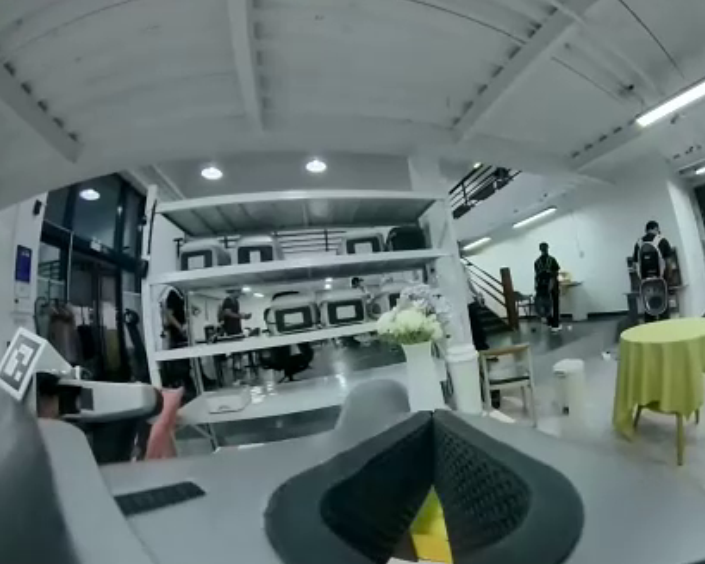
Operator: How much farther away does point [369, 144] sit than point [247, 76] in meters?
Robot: 0.85 meters
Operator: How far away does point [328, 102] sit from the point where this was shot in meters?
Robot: 2.19 meters
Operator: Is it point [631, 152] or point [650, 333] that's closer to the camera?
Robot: point [650, 333]
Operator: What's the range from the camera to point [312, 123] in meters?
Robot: 2.38 meters
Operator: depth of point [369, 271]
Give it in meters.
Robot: 2.14 meters
